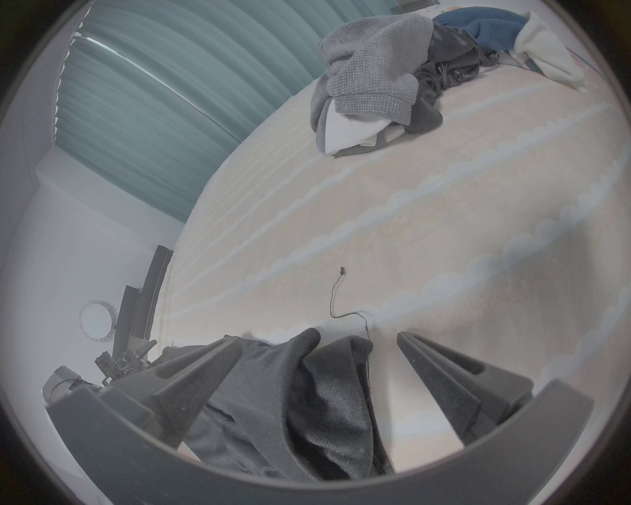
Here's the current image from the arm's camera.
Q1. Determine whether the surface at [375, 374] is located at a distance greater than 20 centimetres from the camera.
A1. no

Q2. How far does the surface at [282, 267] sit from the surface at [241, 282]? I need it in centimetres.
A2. 8.5 centimetres

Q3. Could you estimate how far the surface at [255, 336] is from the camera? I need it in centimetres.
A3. 17.1 centimetres

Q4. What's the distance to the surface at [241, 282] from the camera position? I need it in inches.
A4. 9.0 inches

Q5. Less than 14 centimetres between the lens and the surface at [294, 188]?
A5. no

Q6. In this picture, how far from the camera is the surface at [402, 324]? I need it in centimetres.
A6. 9.7 centimetres

